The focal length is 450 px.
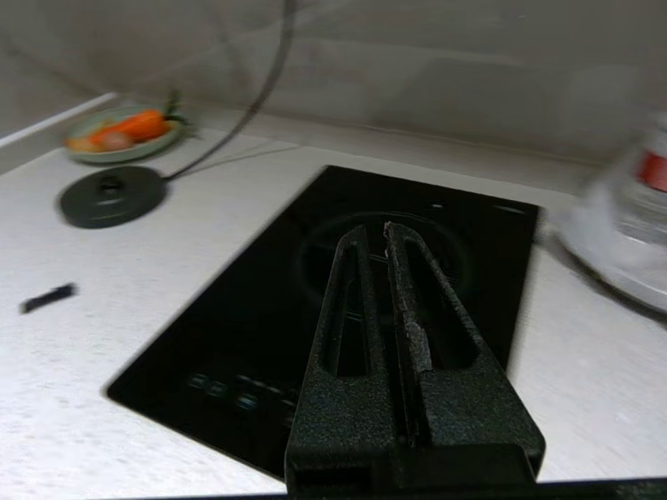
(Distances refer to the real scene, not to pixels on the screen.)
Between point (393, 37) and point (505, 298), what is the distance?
0.387 m

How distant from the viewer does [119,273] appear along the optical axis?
0.488 metres

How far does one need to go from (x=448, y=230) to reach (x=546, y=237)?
0.361 feet

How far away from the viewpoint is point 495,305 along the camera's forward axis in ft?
1.395

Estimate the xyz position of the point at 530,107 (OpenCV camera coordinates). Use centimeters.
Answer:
(26.3, -19.0, 59.1)

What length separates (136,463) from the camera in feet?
1.059

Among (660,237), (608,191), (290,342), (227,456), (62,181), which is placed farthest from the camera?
(62,181)

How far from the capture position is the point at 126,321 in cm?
43.1

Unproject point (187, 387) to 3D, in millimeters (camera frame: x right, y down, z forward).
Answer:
(-118, 112, 367)

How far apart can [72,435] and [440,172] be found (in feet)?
1.691

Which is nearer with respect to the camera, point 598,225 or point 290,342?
point 290,342

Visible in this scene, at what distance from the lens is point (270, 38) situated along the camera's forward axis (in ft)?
2.202

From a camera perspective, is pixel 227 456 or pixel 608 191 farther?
pixel 608 191

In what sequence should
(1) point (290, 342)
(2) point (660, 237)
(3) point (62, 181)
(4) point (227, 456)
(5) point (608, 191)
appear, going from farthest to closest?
1. (3) point (62, 181)
2. (5) point (608, 191)
3. (2) point (660, 237)
4. (1) point (290, 342)
5. (4) point (227, 456)

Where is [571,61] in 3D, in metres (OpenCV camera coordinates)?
(0.288, -0.228, 0.532)

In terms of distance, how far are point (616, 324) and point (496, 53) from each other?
14.17 inches

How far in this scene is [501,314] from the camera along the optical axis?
417mm

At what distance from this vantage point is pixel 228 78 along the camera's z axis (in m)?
0.717

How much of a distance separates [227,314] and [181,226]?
17.5cm

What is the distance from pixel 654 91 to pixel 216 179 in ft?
1.838

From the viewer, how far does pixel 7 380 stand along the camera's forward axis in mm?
386

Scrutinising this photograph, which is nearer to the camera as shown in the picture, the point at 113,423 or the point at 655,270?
the point at 113,423

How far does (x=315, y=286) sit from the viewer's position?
17.92 inches
